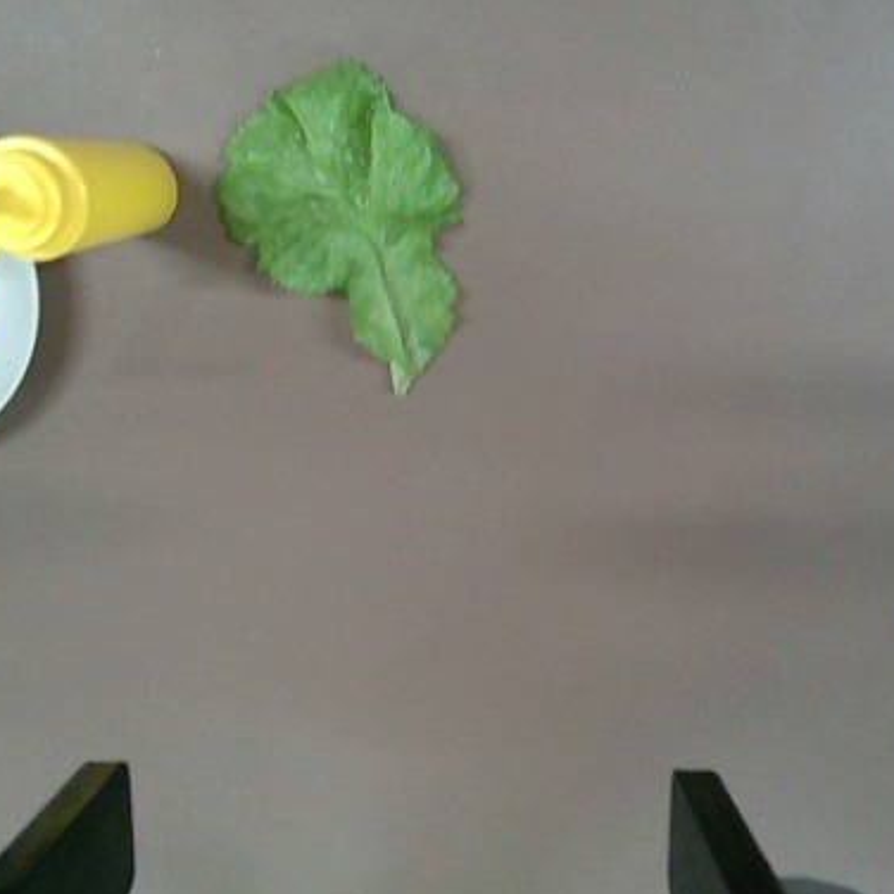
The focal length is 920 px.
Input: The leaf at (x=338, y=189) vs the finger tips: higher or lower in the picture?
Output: higher
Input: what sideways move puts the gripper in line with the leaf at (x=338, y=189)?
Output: 5.4 cm to the left
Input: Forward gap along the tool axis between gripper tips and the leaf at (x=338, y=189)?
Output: 33.8 cm
